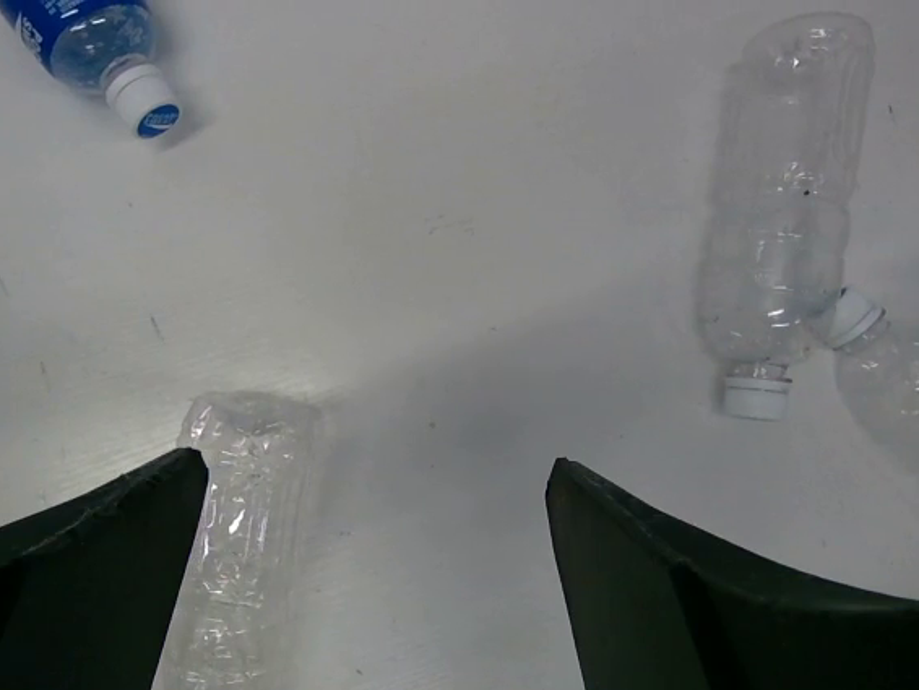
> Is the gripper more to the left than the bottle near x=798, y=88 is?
Yes.
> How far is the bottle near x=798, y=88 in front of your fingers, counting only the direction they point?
0.301 meters.
